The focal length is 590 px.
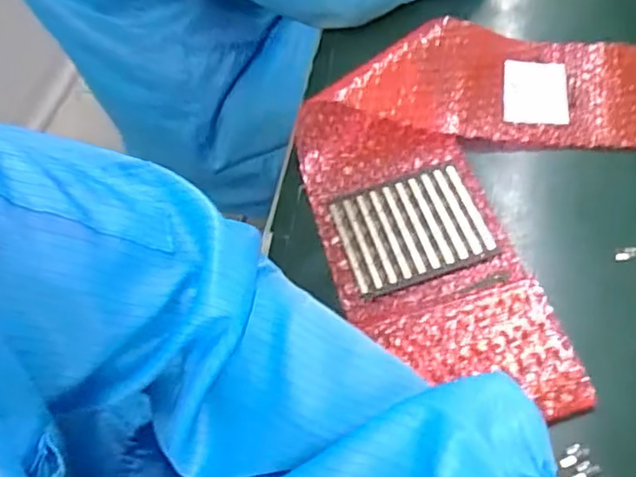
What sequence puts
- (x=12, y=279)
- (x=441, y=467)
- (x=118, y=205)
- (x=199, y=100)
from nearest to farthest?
(x=441, y=467), (x=12, y=279), (x=118, y=205), (x=199, y=100)

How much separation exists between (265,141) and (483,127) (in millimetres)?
384

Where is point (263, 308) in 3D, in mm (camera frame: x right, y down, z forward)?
(-26, 36, 311)

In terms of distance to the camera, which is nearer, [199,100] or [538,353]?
[538,353]

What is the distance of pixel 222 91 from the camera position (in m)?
0.761

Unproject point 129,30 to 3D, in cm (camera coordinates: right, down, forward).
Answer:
(-20.1, -22.7, 70.6)

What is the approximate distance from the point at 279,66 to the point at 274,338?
0.533m

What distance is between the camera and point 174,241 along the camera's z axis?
1.052 feet

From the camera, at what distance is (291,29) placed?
0.748m

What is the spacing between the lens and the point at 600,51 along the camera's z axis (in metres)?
0.469

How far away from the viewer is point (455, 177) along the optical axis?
426mm

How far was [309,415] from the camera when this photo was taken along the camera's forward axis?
277 millimetres

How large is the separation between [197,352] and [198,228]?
6.4 cm

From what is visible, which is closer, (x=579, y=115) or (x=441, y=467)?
(x=441, y=467)

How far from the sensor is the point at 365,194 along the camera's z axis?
0.434 m

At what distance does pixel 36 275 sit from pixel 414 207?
240 millimetres

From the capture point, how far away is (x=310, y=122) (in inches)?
18.16

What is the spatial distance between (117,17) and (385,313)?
1.647ft

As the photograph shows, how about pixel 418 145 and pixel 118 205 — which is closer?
pixel 118 205

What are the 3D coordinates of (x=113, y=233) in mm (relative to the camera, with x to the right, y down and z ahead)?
(-92, -2, 294)

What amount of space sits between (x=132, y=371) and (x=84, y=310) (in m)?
0.052

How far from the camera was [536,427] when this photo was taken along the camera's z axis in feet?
0.860

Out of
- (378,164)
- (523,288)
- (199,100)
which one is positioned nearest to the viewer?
(523,288)
